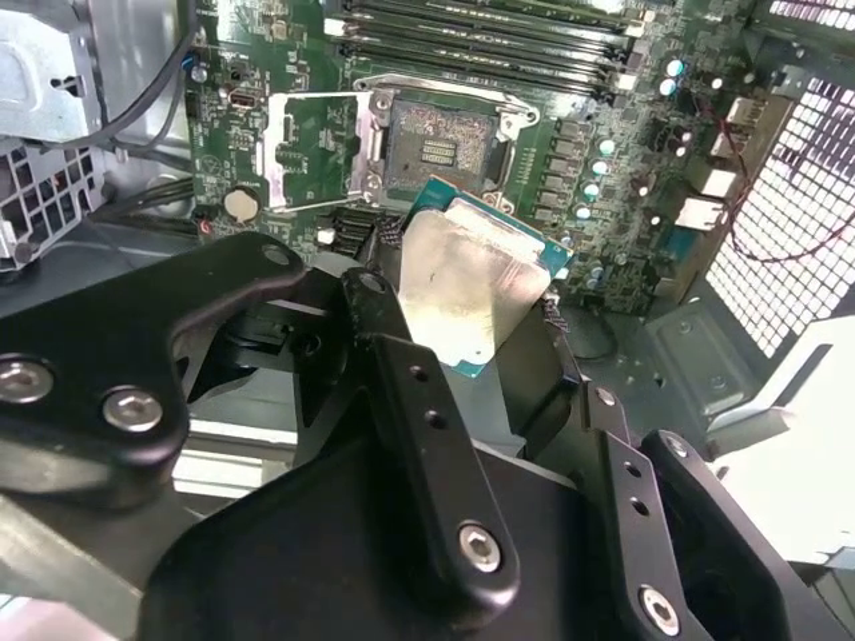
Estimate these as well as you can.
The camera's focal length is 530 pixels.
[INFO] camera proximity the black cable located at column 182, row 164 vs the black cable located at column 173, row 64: The black cable located at column 173, row 64.
